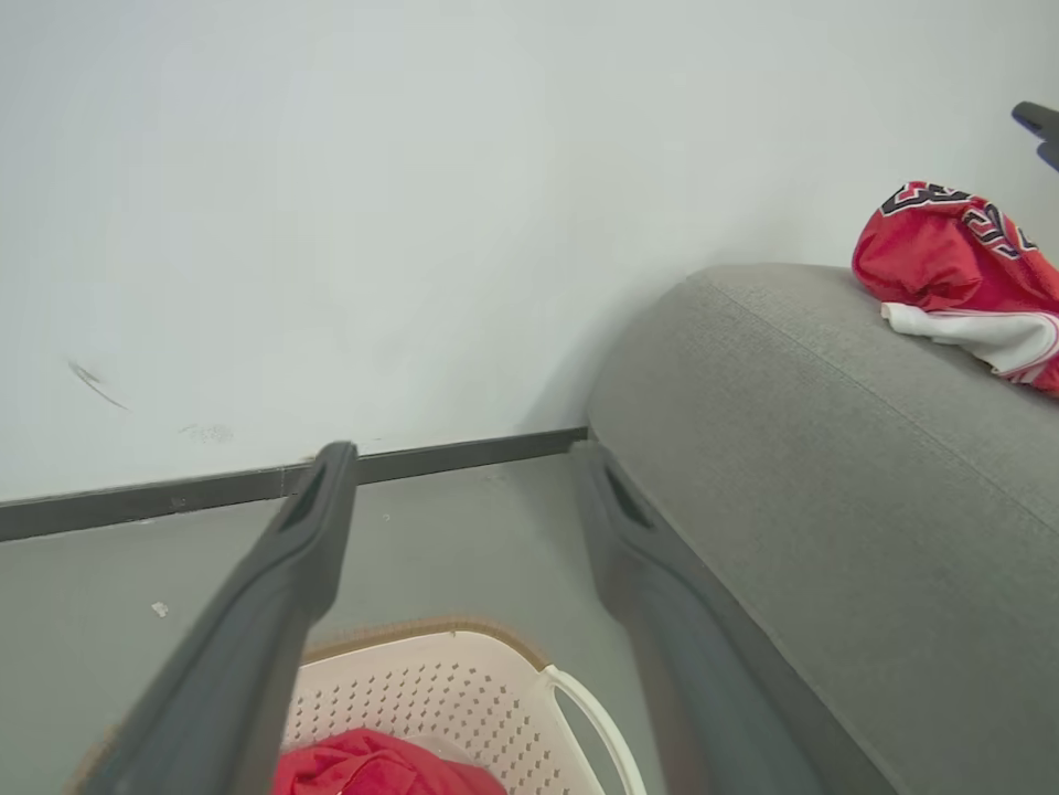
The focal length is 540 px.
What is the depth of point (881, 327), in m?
0.456
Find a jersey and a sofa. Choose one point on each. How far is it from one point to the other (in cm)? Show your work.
Jersey: at (961, 269), depth ≈ 43.2 cm
Sofa: at (873, 497), depth ≈ 39.9 cm
Gap across the image ≈ 20.6 cm
Depth gap = 43.2 - 39.9 = 3.3 cm
Straight-line distance = √(gap across the image² + depth gap²) = √(20.6² + 3.3²) = 20.9 cm
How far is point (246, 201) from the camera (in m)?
0.403
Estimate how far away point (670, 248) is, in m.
0.614
